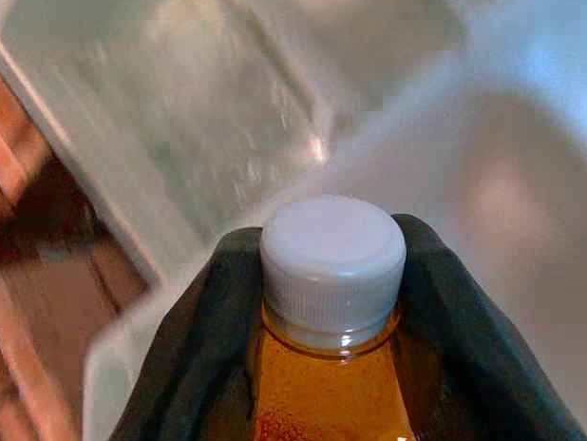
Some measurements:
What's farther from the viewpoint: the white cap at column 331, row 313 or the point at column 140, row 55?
point at column 140, row 55
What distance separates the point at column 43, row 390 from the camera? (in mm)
328
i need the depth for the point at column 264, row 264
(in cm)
7.1
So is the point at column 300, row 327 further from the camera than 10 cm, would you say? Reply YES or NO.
NO
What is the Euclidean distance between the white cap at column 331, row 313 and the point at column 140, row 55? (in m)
0.501
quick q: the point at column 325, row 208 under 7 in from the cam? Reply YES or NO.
YES
